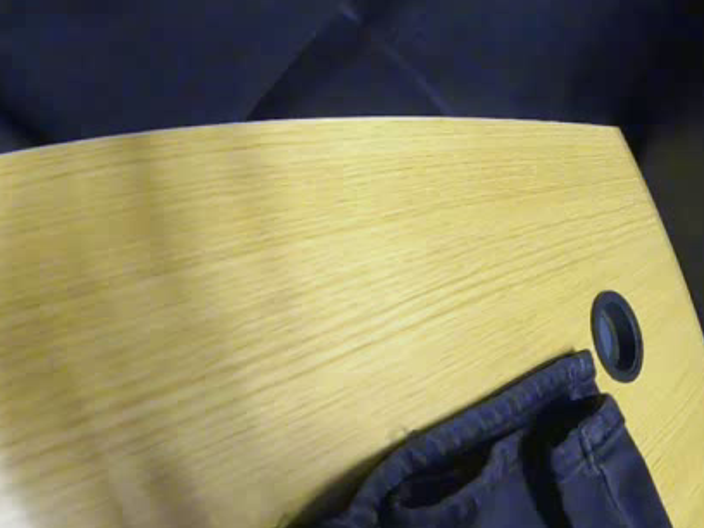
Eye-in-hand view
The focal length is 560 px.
(1) depth of the cuffs at column 470, row 471
Options: 37.3 cm | 25.4 cm | 17.2 cm | 11.7 cm
Solution: 17.2 cm
(2) How far does point column 292, row 304 lie from the point of view of this shot?
Options: 17.5 cm | 29.2 cm | 48.6 cm
Solution: 17.5 cm
(3) Given point column 582, row 207 and point column 653, row 504, return the one closer to the camera.
Options: point column 582, row 207 | point column 653, row 504
Solution: point column 653, row 504
(4) depth from camera for point column 311, row 216
Options: 40.4 cm | 19.4 cm | 84.3 cm | 9.3 cm
Solution: 19.4 cm
(5) Point column 92, row 475 is how far from the camera?
Options: 24.1 cm | 12.1 cm
Solution: 12.1 cm
(6) i need the depth for point column 461, row 7
Options: 40.2 cm | 22.4 cm
Solution: 40.2 cm
